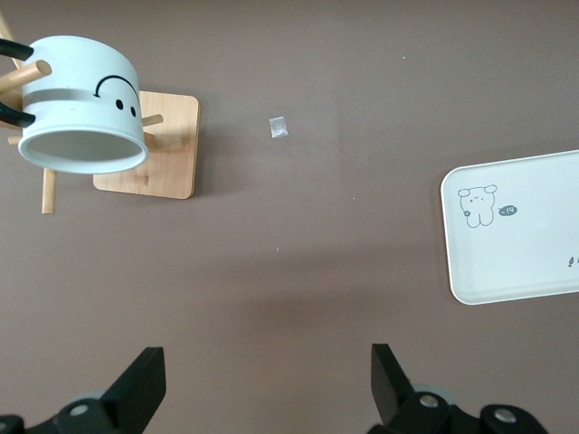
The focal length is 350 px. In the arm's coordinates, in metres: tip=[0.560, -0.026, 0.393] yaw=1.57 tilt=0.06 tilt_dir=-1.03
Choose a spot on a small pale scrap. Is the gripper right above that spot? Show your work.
Small pale scrap: at (278, 127)
Going straight down, the gripper lands at: (300, 229)
Offset right in the image ~ -0.032 m
Offset up in the image ~ 0.160 m
Image right, in the arm's axes = (cos(yaw), sin(yaw)) = (cos(1.57), sin(1.57)) = (0.001, 1.000)
Image up, in the arm's axes = (-sin(yaw), cos(yaw)) = (-1.000, 0.001)
Move = offset right * image right + offset up * image up = -0.032 * (0.001, 1.000) + 0.160 * (-1.000, 0.001) = (-0.160, -0.032) m
Goal = tip + move = (0.560, -0.026) + (-0.160, -0.032) = (0.400, -0.058) m
Distance to move = sqrt((-0.160)**2 + (-0.032)**2) = 0.163 m
Lined up (within 0.02 m)? 0.163 >= 0.02, so no
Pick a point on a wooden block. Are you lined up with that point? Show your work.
Wooden block: at (166, 175)
Going straight down, the gripper lands at: (300, 229)
Offset right in the image ~ -0.208 m
Offset up in the image ~ 0.089 m
Image right, in the arm's axes = (cos(yaw), sin(yaw)) = (cos(1.57), sin(1.57)) = (0.001, 1.000)
Image up, in the arm's axes = (-sin(yaw), cos(yaw)) = (-1.000, 0.001)
Move = offset right * image right + offset up * image up = -0.208 * (0.001, 1.000) + 0.089 * (-1.000, 0.001) = (-0.089, -0.208) m
Goal = tip + move = (0.560, -0.026) + (-0.089, -0.208) = (0.471, -0.234) m
Distance to move = sqrt((-0.089)**2 + (-0.208)**2) = 0.226 m
Lined up (within 0.02 m)? 0.226 >= 0.02, so no
